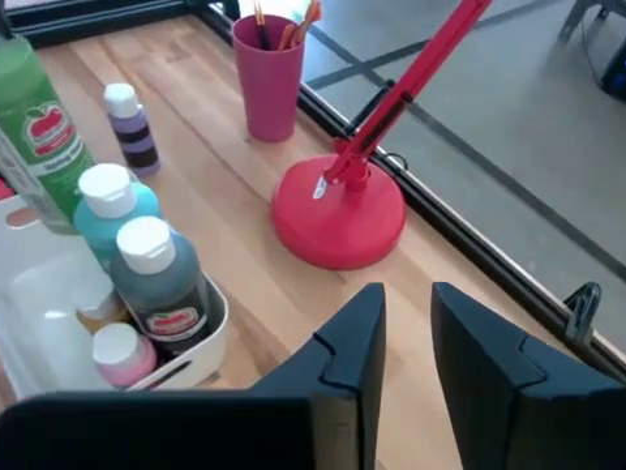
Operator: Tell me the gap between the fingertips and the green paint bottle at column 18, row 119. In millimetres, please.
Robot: The green paint bottle at column 18, row 119 is 261 mm away.
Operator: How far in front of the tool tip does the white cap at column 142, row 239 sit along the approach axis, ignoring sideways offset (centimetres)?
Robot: Close to 12.3 cm.
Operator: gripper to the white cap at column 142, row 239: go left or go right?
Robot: Easy: left.
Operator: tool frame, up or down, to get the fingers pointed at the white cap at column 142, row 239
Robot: In gripper coordinates, pointing straight at the white cap at column 142, row 239 requires the gripper to move down.
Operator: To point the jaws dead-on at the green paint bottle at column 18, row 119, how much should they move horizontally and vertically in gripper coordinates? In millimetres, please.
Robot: You'd move 213 mm to the left and 31 mm up.
